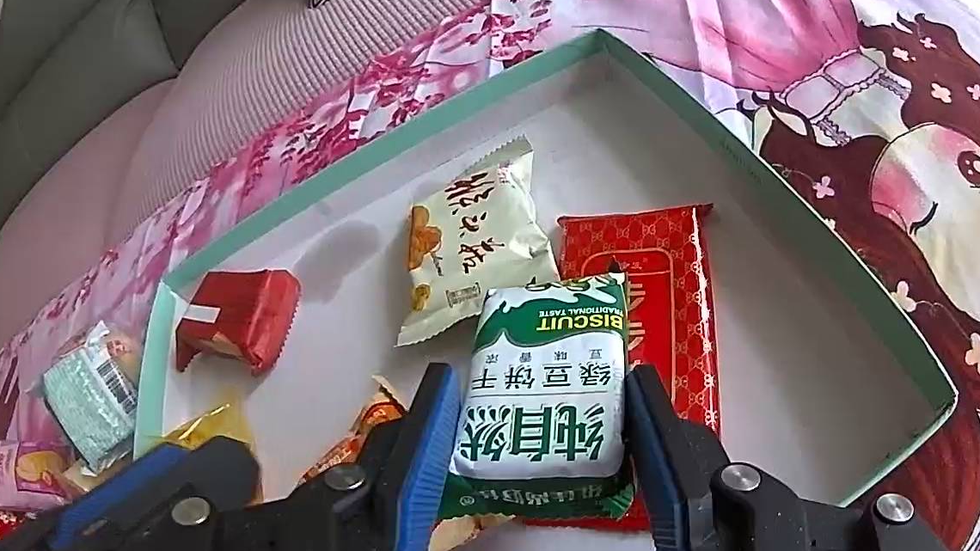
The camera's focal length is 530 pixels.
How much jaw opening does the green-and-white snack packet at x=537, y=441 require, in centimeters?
3.5 centimeters
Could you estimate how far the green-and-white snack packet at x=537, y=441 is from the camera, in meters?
0.106 meters
